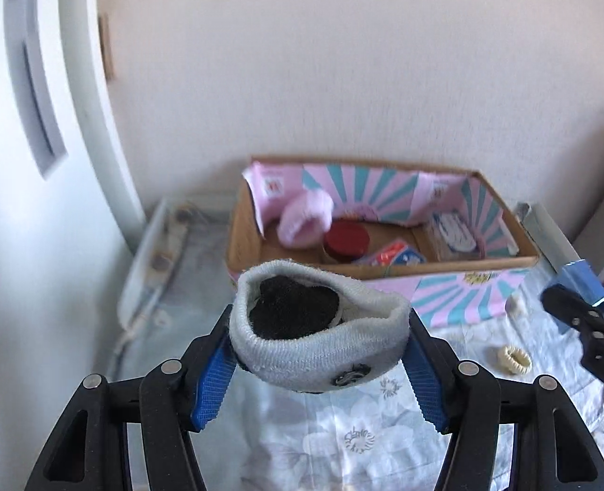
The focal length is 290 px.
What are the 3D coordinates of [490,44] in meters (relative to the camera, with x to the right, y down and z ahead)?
(0.233, -0.262, 0.241)

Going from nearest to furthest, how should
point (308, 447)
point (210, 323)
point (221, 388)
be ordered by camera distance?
point (221, 388) < point (308, 447) < point (210, 323)

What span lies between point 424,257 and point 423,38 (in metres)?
0.282

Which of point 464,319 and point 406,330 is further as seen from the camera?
point 464,319

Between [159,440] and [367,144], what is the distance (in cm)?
36.3

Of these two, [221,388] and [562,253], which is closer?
[221,388]

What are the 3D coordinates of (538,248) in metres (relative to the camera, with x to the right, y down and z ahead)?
(0.442, 0.001, 0.410)

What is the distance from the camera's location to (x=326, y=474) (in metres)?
0.214

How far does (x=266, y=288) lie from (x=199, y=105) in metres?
0.285

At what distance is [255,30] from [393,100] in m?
0.181

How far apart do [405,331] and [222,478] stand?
25.2cm

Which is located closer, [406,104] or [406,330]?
[406,330]

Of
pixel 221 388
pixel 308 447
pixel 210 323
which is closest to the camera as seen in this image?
pixel 221 388

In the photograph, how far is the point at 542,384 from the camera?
0.185 ft

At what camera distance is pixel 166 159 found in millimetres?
341

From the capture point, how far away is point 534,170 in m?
0.360

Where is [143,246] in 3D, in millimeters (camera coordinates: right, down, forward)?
(-218, 0, 357)

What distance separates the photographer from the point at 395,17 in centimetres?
23.2

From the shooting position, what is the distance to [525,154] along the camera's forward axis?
1.128 feet

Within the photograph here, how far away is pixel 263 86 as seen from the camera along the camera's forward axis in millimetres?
294

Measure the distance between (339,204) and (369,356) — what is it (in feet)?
1.011

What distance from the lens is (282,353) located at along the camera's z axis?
8.8 cm

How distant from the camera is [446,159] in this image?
0.361 meters
